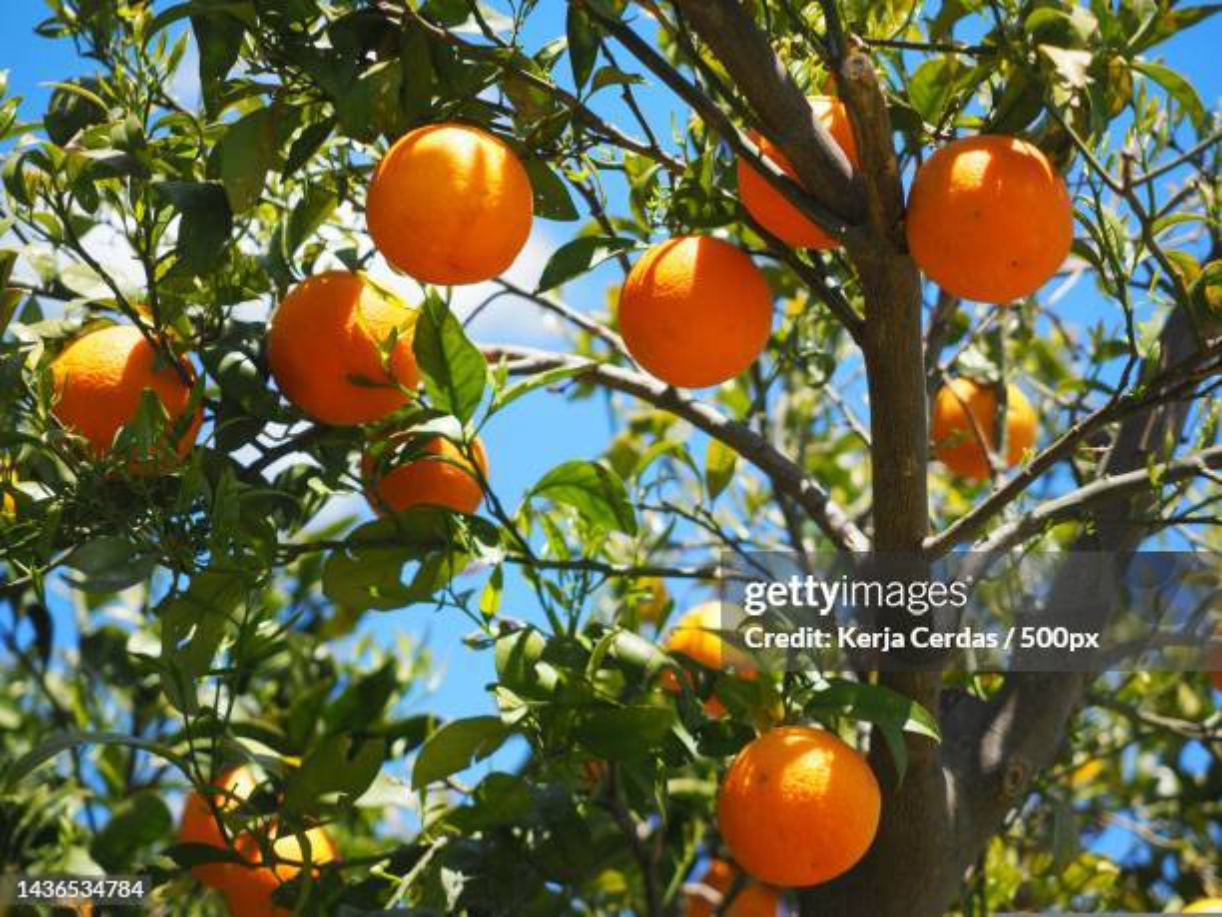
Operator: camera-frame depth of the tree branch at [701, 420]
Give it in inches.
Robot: Roughly 50.1 inches
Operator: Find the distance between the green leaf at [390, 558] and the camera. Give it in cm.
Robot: Roughly 111.3 centimetres
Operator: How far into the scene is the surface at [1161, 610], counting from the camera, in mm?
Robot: Roughly 1263 millimetres
